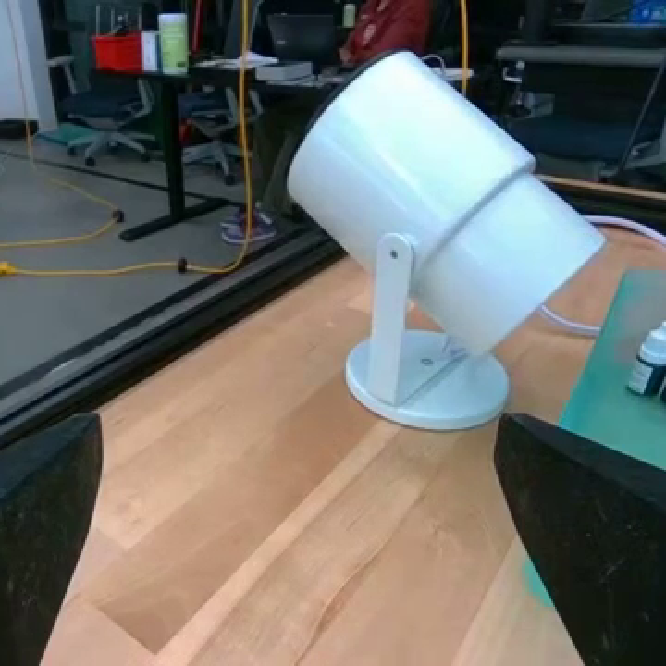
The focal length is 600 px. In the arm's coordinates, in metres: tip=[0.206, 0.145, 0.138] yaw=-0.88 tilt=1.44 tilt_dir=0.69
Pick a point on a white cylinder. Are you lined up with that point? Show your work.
White cylinder: at (406, 167)
Where the gripper would land if lowered vertically: below the image
Gap right in the image ≈ 0.066 m
Gap up in the image ≈ 0.220 m
Image right, in the arm's axes = (cos(yaw), sin(yaw)) = (cos(-0.88), sin(-0.88)) = (0.637, -0.771)
Image up, in the arm's axes = (-sin(yaw), cos(yaw)) = (0.771, 0.637)
Move = gap right · image right + gap up · image up = 0.066 · (0.637, -0.771) + 0.220 · (0.771, 0.637) = (0.212, 0.089) m
Target = tip + move = (0.206, 0.145) + (0.212, 0.089) = (0.418, 0.234) m
Distance to move = √(0.212² + 0.089²) = 0.230 m
Lined up (within 0.02 m)? 0.230 ≥ 0.02, so no
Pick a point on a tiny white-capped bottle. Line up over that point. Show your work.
Tiny white-capped bottle: at (657, 352)
Where the gripper would land if lowered vertically: below the image
Gap right in the image ≈ 0.247 m
Gap up in the image ≈ 0.242 m
Image right, in the arm's axes = (cos(yaw), sin(yaw)) = (cos(-0.88), sin(-0.88)) = (0.637, -0.771)
Image up, in the arm's axes = (-sin(yaw), cos(yaw)) = (0.771, 0.637)
Move = gap right · image right + gap up · image up = 0.247 · (0.637, -0.771) + 0.242 · (0.771, 0.637) = (0.344, -0.036) m
Target = tip + move = (0.206, 0.145) + (0.344, -0.036) = (0.550, 0.109) m
Distance to move = √(0.344² + (-0.036)²) = 0.346 m
Lined up before moving (within 0.02 m)? 0.346 ≥ 0.02, so no
